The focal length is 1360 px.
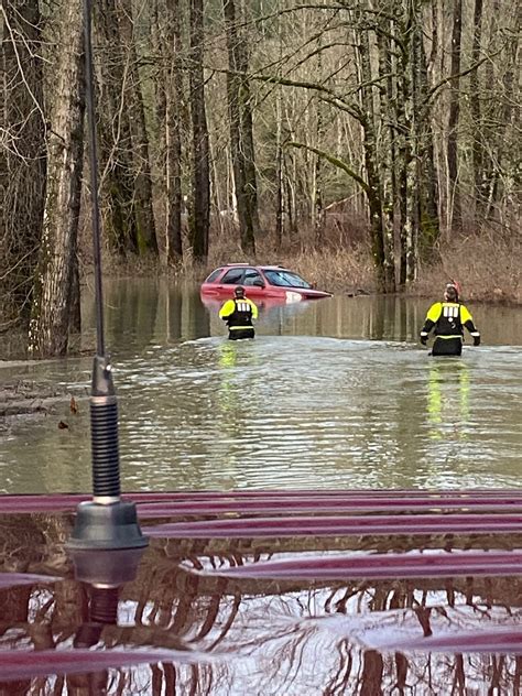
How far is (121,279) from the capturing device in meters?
49.8

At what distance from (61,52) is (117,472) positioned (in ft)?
53.9

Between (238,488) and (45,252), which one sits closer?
(238,488)

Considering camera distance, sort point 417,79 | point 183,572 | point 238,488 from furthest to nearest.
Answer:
1. point 417,79
2. point 238,488
3. point 183,572

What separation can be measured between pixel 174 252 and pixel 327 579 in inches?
1907

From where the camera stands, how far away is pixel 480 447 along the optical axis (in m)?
12.4

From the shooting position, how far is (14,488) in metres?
10.5

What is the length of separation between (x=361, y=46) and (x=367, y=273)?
711 centimetres

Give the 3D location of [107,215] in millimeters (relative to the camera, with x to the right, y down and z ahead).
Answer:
(-4094, -3536, 36281)

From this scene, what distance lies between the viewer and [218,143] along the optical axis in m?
36.0

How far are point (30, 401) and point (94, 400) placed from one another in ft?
40.1

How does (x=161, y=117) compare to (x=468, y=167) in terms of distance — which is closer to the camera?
(x=161, y=117)

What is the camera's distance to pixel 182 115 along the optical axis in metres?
51.6

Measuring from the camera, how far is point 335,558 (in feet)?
10.6

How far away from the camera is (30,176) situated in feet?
73.9

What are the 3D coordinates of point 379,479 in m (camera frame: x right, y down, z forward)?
(0.94, 1.05, 10.84)

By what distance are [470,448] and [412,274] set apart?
25836 millimetres

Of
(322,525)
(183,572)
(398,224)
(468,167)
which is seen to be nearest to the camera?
(183,572)

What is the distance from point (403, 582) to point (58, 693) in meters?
0.93

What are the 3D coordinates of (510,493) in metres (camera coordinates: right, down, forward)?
(0.99, 0.58, 5.41)

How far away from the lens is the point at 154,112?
6400 cm

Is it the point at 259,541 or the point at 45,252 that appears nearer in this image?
the point at 259,541

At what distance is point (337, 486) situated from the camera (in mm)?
10531
